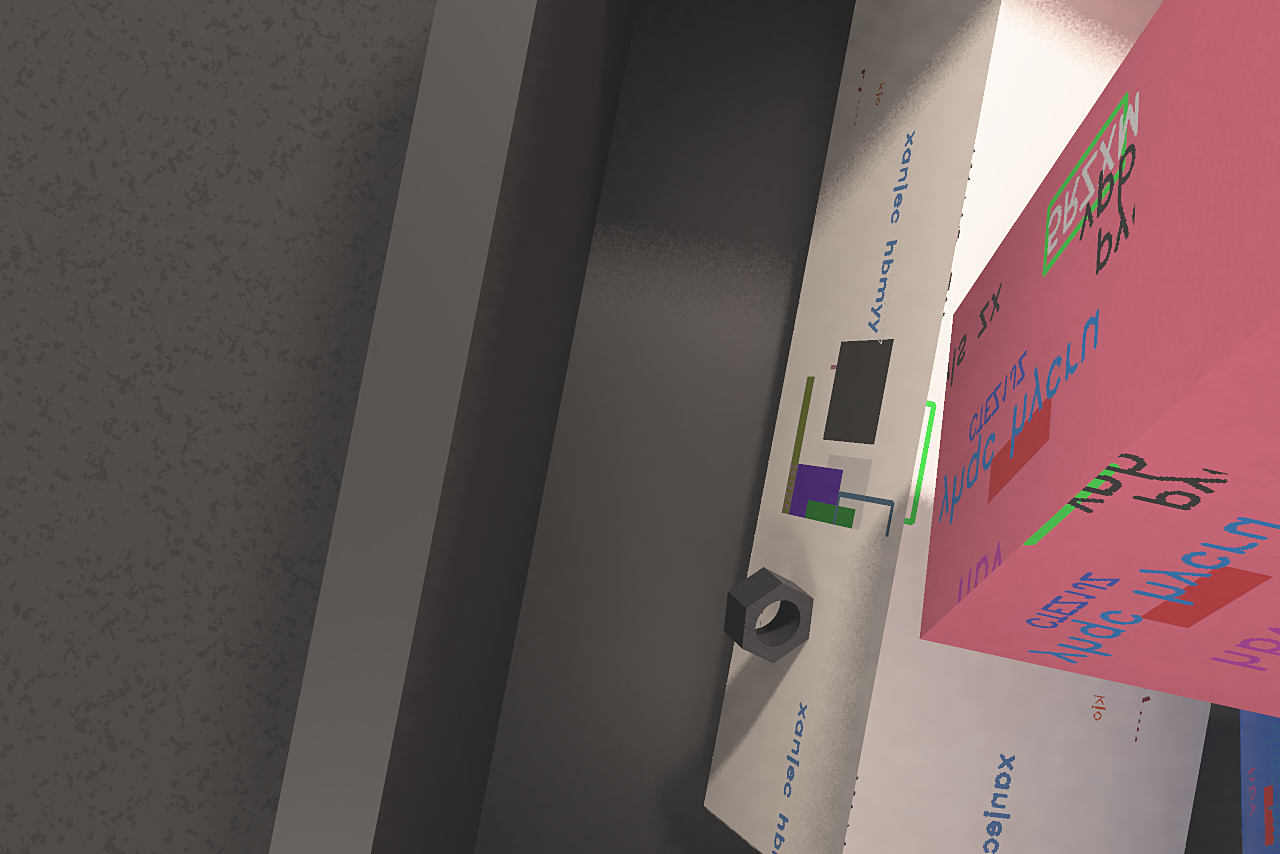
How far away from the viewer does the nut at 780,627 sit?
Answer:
Approximately 30.5 cm
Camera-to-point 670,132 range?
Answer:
Approximately 36.9 cm
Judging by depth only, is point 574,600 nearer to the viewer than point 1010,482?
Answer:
Nope
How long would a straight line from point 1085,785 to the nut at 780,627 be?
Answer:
Approximately 6.9 cm
